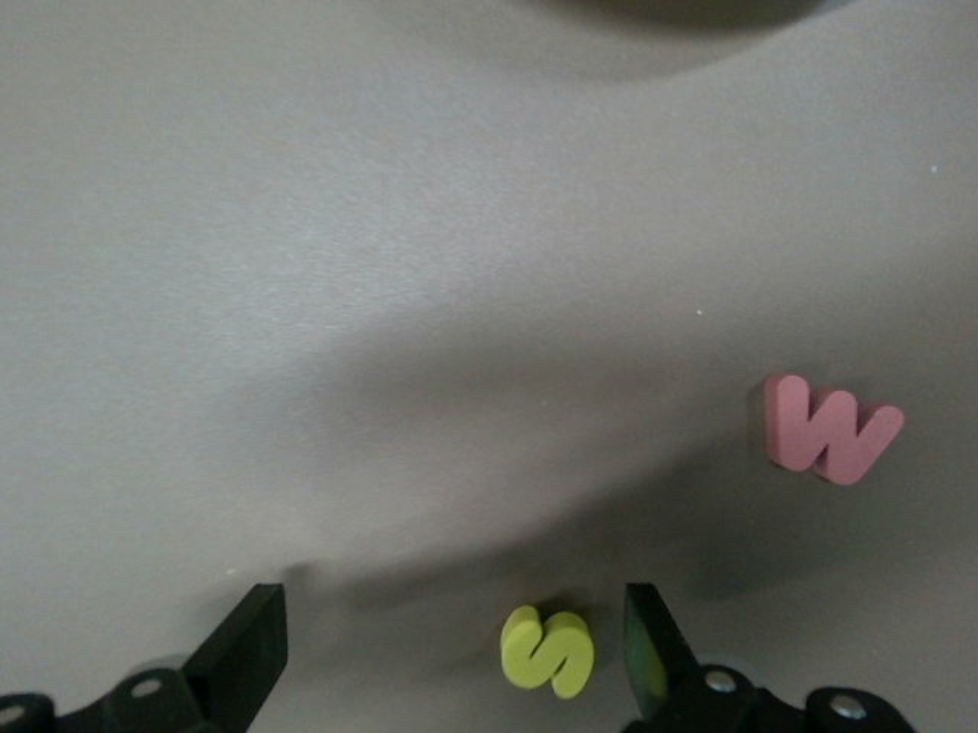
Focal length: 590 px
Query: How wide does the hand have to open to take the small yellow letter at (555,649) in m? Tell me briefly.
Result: Around 0.026 metres across.
